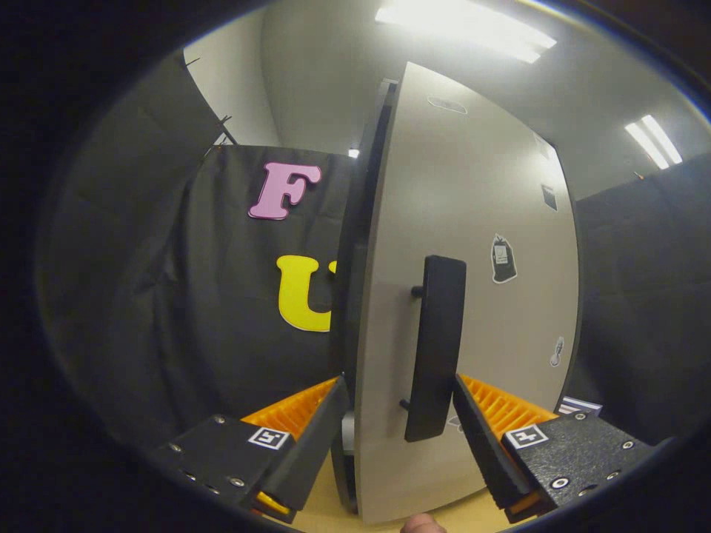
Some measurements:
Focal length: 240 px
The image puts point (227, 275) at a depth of 88cm.
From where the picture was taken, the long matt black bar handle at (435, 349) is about 14cm away.
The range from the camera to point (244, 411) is 74cm.
